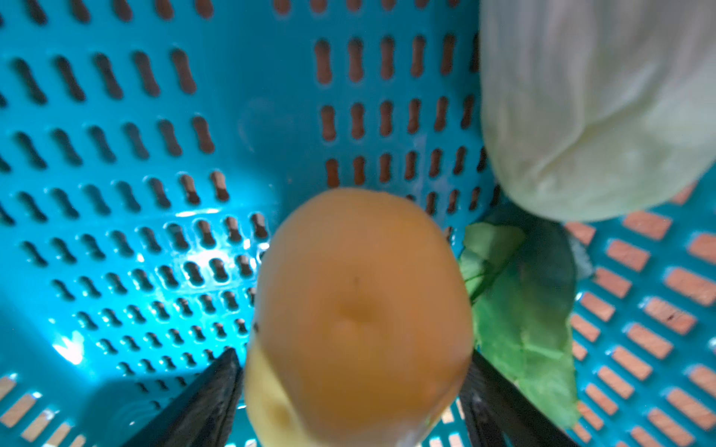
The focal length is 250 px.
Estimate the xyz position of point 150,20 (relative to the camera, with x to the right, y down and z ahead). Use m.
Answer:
(-0.048, -0.044, 0.060)

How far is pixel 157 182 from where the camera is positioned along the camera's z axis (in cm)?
7.9

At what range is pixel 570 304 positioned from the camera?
0.078 meters

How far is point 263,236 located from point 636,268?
0.402 feet

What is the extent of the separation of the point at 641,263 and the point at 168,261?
6.16 inches

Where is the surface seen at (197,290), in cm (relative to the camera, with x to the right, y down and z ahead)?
(-6.0, 2.8, 9.8)

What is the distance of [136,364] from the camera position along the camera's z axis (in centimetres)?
11.3

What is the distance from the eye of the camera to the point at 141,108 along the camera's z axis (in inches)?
2.68

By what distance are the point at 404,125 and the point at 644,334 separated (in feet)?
0.322

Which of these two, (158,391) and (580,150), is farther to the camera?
(158,391)

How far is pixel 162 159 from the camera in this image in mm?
75

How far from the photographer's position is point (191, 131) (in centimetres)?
7.3

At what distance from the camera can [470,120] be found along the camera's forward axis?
84 millimetres

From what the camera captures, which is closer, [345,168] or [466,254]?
[345,168]

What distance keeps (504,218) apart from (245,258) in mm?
100

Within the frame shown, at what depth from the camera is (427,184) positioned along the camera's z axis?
92mm

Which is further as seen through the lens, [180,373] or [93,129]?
[180,373]

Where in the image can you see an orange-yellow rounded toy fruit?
[360, 295]
